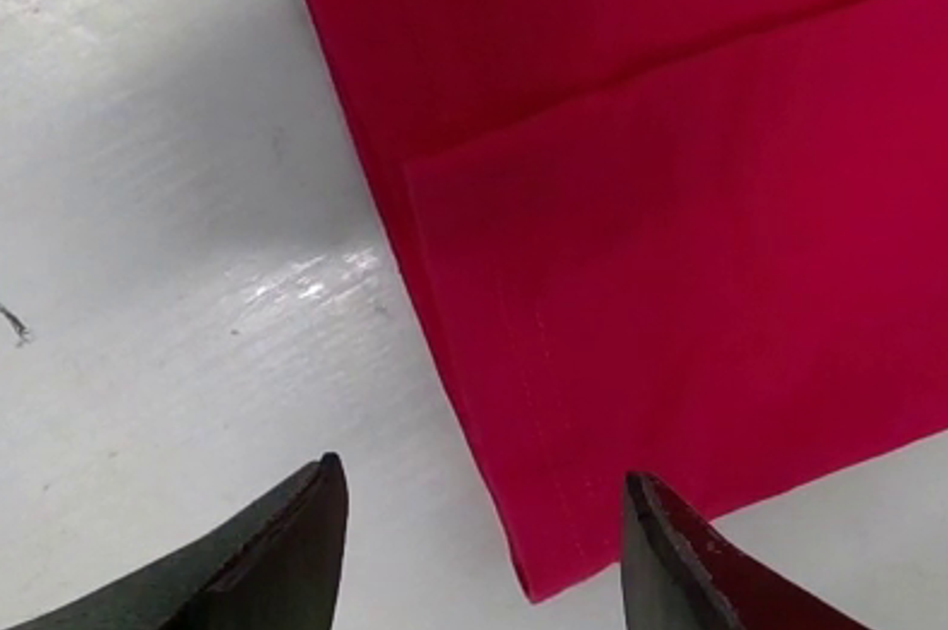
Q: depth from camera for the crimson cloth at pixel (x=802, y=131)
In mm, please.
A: 190mm
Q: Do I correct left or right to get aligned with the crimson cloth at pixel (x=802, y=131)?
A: right
